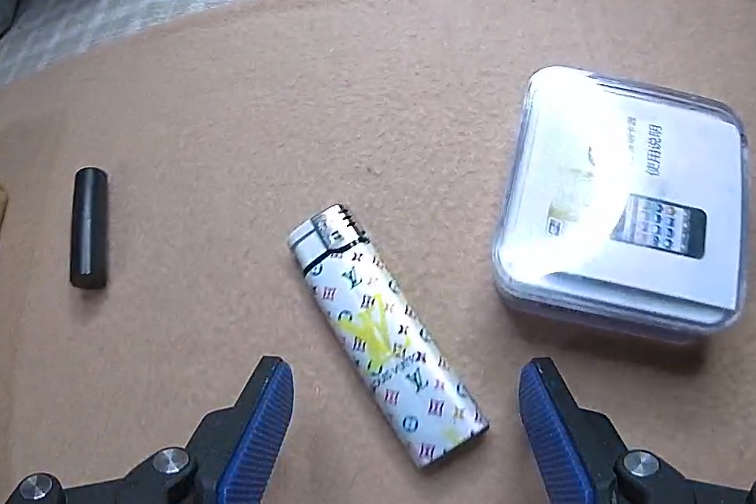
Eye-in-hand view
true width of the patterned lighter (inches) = 1
